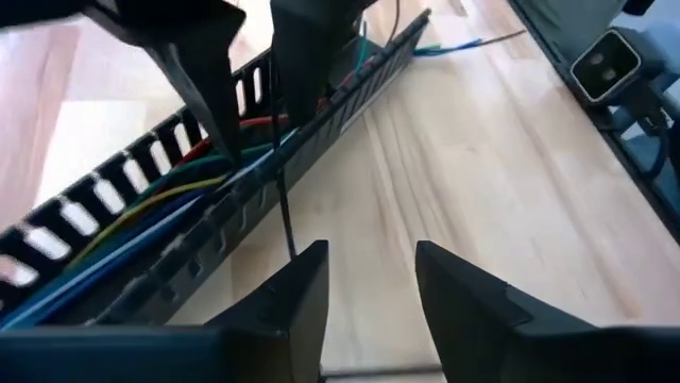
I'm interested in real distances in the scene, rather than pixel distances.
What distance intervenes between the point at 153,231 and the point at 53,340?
0.146 meters

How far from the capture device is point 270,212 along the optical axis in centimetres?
19.6

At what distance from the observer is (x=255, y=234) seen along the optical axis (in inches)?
7.42

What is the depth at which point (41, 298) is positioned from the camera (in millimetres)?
147

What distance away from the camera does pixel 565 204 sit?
24.3 cm

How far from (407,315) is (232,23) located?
15.6 centimetres

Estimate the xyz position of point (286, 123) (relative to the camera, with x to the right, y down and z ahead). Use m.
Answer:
(-0.031, -0.038, 0.186)

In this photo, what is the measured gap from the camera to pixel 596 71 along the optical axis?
28.2 centimetres

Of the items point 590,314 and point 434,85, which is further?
point 434,85

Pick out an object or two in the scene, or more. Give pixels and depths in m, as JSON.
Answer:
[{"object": "thin dark strip", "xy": [287, 226], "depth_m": 0.192}]

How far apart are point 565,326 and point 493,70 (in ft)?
0.990

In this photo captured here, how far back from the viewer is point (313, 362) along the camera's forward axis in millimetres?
79

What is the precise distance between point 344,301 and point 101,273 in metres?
0.115

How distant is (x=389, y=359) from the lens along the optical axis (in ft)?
0.556

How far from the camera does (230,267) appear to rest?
0.581 feet

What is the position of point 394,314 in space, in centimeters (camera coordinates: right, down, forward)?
(2.7, 6.3, 18.2)

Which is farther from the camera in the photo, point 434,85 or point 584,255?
point 434,85
